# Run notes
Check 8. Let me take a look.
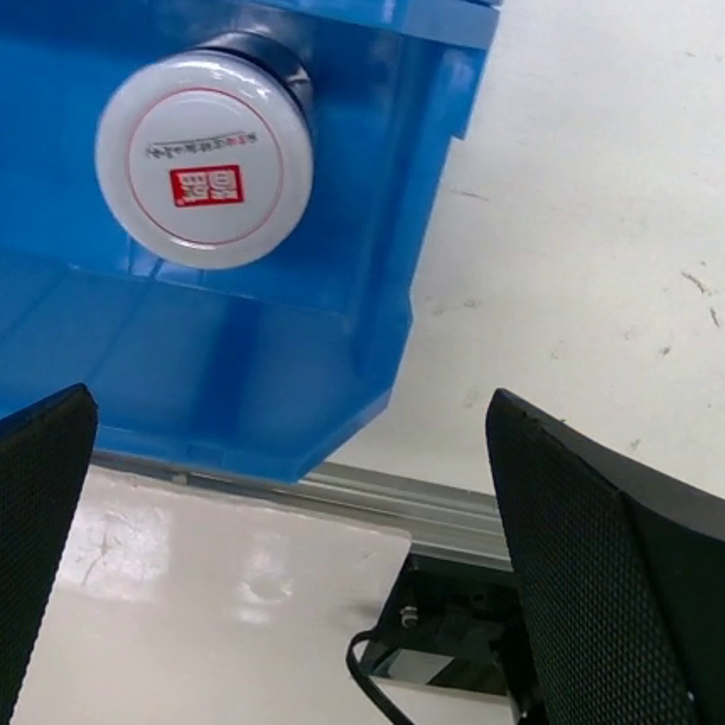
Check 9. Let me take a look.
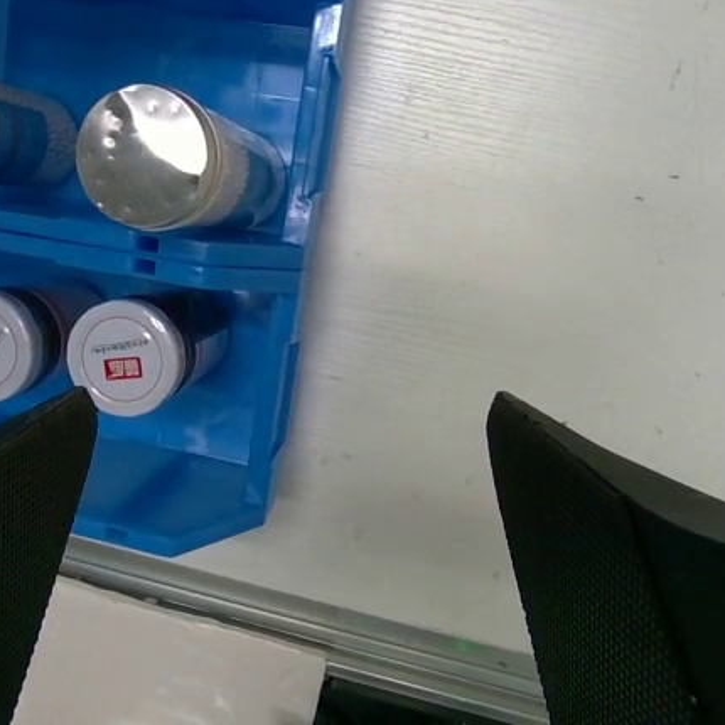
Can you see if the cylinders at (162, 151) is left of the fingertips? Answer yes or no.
Yes.

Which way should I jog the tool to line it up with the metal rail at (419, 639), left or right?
Relative to the end effector, the metal rail at (419, 639) falls on the right.

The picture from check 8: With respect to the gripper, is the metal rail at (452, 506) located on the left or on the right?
Measured against the claw, the metal rail at (452, 506) lies right.

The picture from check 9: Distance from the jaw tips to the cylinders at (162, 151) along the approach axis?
Along where the gripper points, the separation between its tips and the cylinders at (162, 151) is 14 centimeters.

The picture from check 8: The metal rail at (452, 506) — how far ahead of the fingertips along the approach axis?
The forward distance from the fingertips along the gripper's axis to the metal rail at (452, 506) is 8 centimeters.

